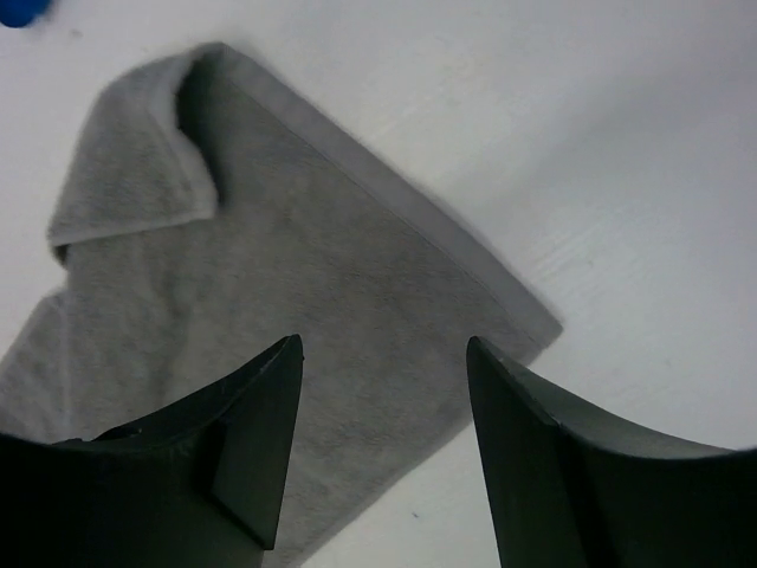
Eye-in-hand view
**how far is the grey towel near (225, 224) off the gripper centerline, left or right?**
left: 9.2 centimeters

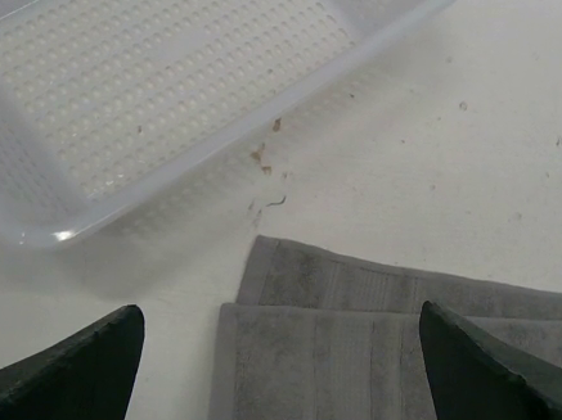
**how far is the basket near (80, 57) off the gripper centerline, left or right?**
left: 17.2 centimeters

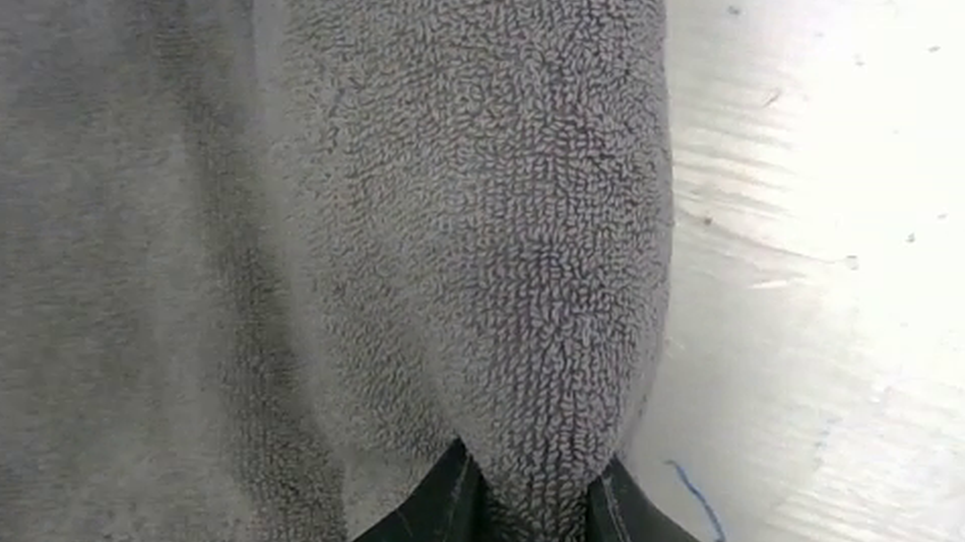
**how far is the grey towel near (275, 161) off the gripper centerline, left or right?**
left: 5.3 centimeters

